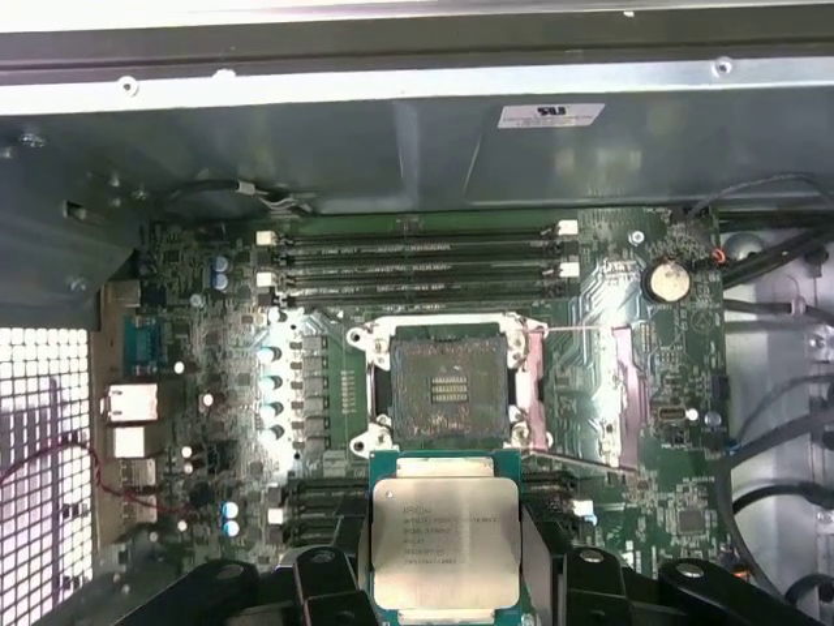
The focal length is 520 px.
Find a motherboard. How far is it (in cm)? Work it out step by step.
Location: (310, 344)
Edge pixels: (157, 386), (727, 391)
Size in the image = √((727 - 157)² + (391 - 386)²) = 570 px
Real size ≈ 28.4 cm
Depth = focal length · real size / size in the image = 520 · 28.4 / 570 = 25.9 cm
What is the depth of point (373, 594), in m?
0.146
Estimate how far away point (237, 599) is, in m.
0.094
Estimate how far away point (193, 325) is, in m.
0.270
